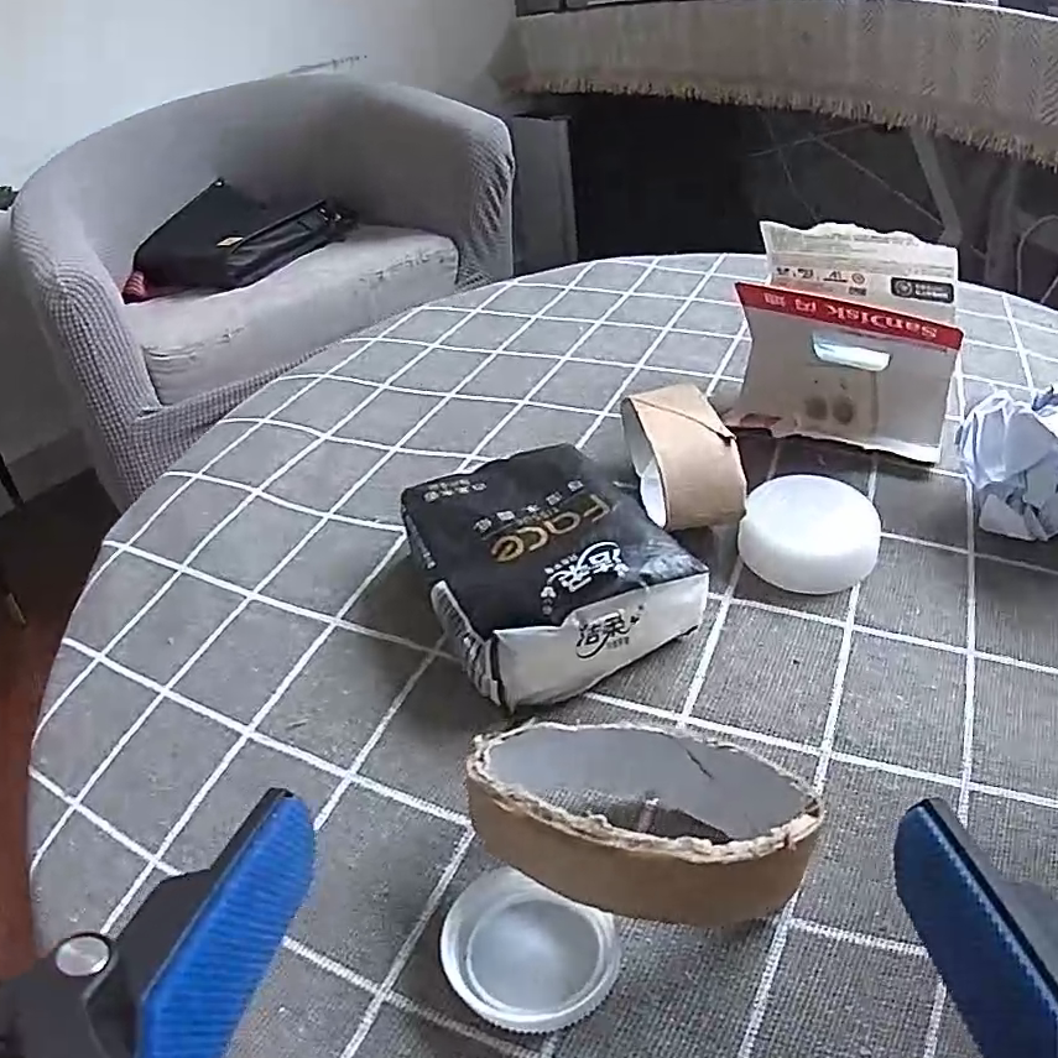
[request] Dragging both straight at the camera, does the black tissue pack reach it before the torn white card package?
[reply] yes
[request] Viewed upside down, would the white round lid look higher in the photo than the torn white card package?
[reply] yes
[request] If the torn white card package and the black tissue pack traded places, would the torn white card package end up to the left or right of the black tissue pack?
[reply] left
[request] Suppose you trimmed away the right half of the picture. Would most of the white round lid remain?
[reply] no
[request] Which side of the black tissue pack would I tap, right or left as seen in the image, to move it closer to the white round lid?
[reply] left
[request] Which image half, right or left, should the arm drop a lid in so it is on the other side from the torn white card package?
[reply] left
